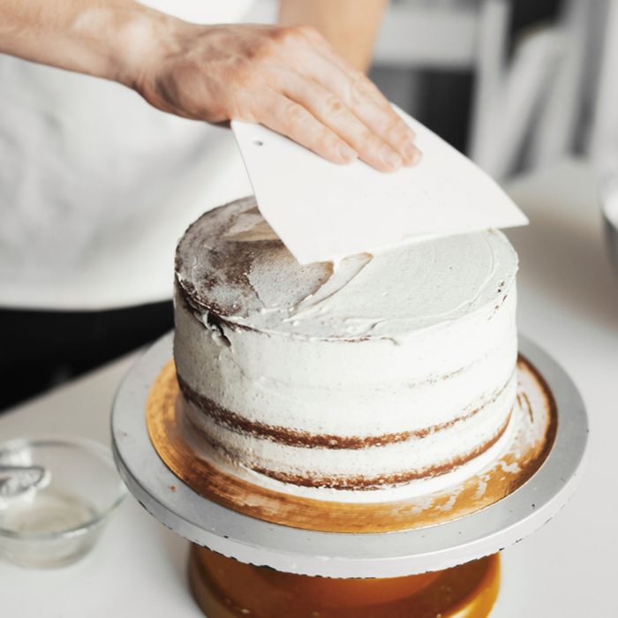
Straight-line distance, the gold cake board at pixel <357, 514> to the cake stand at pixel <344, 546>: 3.2 cm.
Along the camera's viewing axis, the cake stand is 85.3 cm out.
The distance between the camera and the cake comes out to 84.8 cm.
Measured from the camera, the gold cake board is 88.1 cm away.
